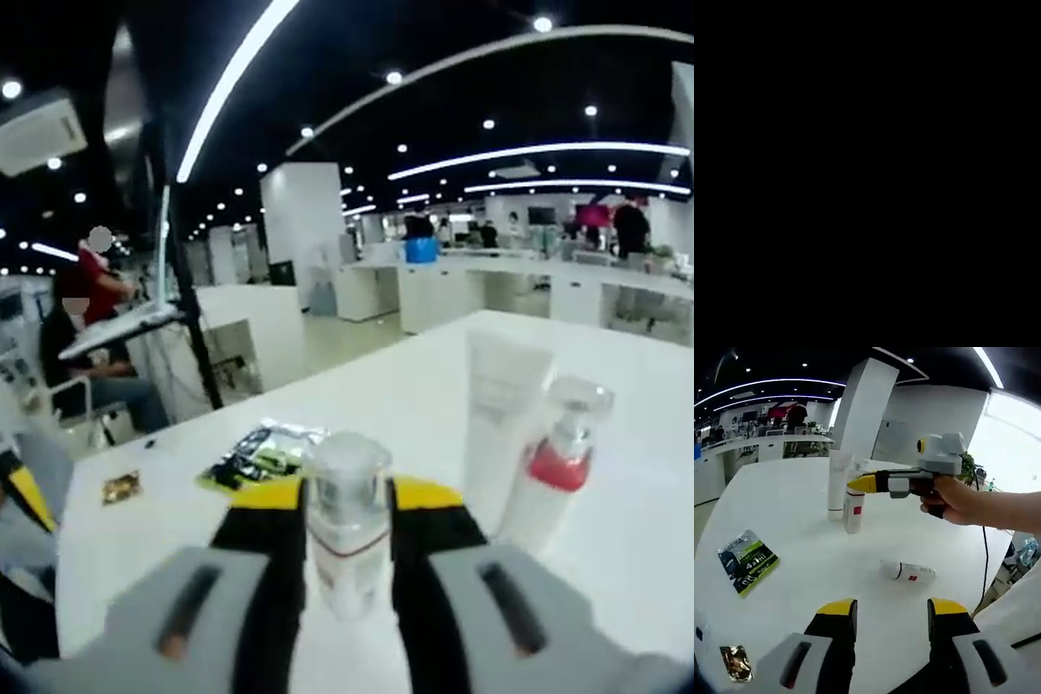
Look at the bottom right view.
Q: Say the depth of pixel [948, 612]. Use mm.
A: Around 72 millimeters
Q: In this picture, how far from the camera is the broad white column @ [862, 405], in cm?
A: Around 215.7 centimeters
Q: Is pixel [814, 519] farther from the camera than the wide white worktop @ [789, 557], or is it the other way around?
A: Pixel [814, 519]
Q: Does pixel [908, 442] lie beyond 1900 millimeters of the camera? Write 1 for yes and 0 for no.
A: 1
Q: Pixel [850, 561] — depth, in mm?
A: Around 308 millimeters
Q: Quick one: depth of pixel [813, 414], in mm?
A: Around 4603 millimeters
